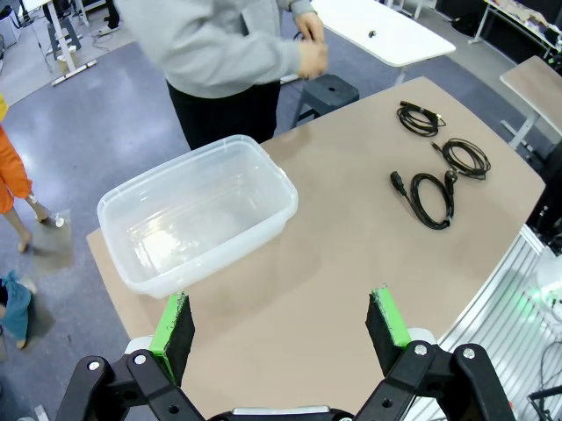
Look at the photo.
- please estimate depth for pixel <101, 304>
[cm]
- Roughly 137.7 cm.
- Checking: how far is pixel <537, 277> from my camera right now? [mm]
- Roughly 750 mm.
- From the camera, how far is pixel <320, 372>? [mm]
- Roughly 500 mm.
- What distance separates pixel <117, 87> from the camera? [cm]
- Roughly 229.3 cm.
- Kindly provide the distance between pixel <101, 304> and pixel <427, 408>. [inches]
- Roughly 57.7 in.
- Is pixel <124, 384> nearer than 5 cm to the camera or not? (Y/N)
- N.
